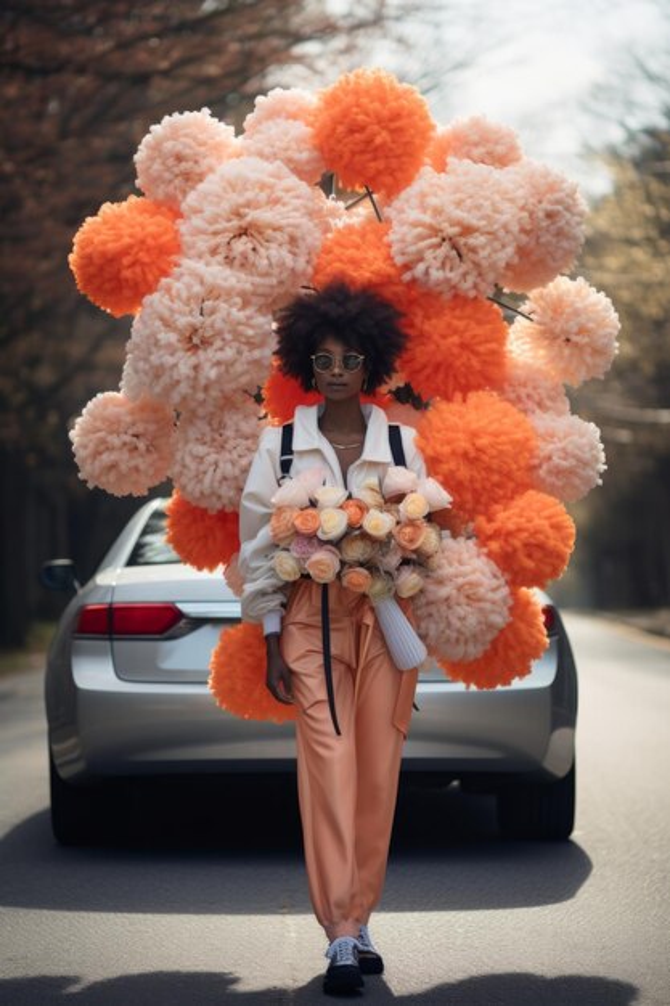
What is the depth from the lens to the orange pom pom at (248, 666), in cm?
627.7
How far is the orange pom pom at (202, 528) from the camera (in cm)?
634.4
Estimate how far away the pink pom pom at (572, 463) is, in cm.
611.7
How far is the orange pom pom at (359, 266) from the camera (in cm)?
609.8
